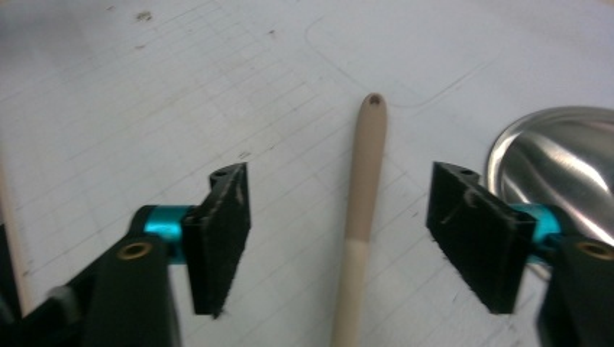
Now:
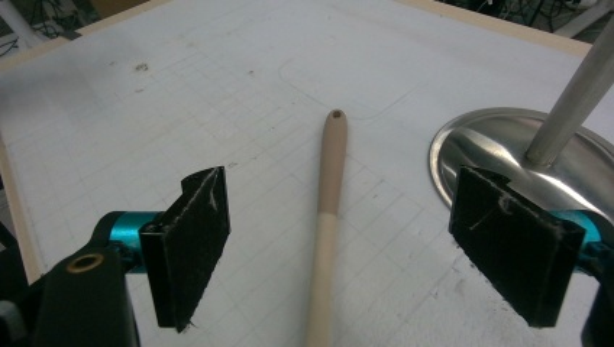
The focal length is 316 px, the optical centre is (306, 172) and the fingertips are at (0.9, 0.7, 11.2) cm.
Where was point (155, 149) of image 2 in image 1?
[156, 125]
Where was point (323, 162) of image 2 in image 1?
[355, 165]
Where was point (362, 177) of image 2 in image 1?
[401, 186]
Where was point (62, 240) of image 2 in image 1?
[49, 232]
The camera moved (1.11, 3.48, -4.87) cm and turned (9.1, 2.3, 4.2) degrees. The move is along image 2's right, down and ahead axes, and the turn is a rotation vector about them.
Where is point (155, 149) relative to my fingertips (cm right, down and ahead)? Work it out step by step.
Match in image 1: (156, 125)
Lens distortion: small
Corrected for the turn = (156, 125) rotated by (-9.1, -2.3, -4.2) degrees = (140, 187)
Shift in y = 187 - 149 = 38 px
Pixels from centre = 187 - 172 = 15 px
Depth = (focal length * move down - pixels from centre * move ahead) / shift = (316 * 3.48 - 15 * (-4.87)) / 38 = (1099.68 - (-73.05)) / 38 = 1172.73 / 38 = 30.9 cm
Right of the camera = (x - centre x) * depth / focal length = (155 - 306) * 30.9 / 316 = -14.8 cm
Down from the camera = (y - centre y) * depth / focal length = (149 - 172) * 30.9 / 316 = -2.2 cm
Offset = (right, down, depth) - fingertips = (-14.8, -2.2, 30.9) - (0.9, 0.7, 11.2) = (-15.7, -2.9, 19.7) cm
Would closing now pinch that exact spot? no
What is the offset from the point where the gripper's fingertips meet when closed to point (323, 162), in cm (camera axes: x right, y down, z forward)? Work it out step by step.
Match in image 1: (355, 165)
Lens distortion: small
Corrected for the turn = (355, 165) rotated by (-9.1, -2.3, -4.2) degrees = (344, 212)
Shift in y = 212 - 162 = 50 px
Pixels from centre = 212 - 172 = 40 px
Depth = (focal length * move down - pixels from centre * move ahead) / shift = (316 * 3.48 - 40 * (-4.87)) / 50 = (1099.68 - (-194.8)) / 50 = 1294.48 / 50 = 25.9 cm
Right of the camera = (x - centre x) * depth / focal length = (323 - 306) * 25.9 / 316 = 1.4 cm
Down from the camera = (y - centre y) * depth / focal length = (162 - 172) * 25.9 / 316 = -0.8 cm
Offset = (right, down, depth) - fingertips = (1.4, -0.8, 25.9) - (0.9, 0.7, 11.2) = (0.5, -1.5, 14.7) cm
Would closing now pinch that exact spot? no
